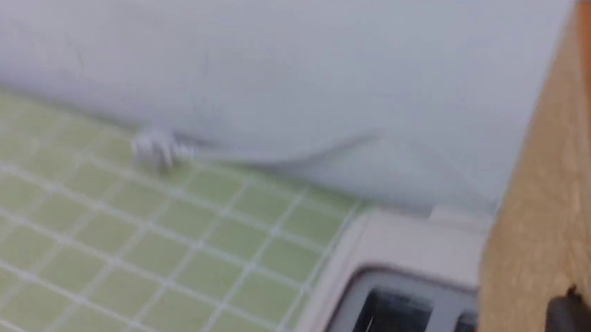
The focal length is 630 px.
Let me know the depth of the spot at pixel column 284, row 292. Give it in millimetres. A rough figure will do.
That's 505 millimetres.
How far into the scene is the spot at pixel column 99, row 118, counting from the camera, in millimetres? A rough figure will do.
The depth is 687 millimetres.
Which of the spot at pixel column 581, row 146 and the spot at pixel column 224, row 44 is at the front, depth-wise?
Pretty sure it's the spot at pixel column 581, row 146.
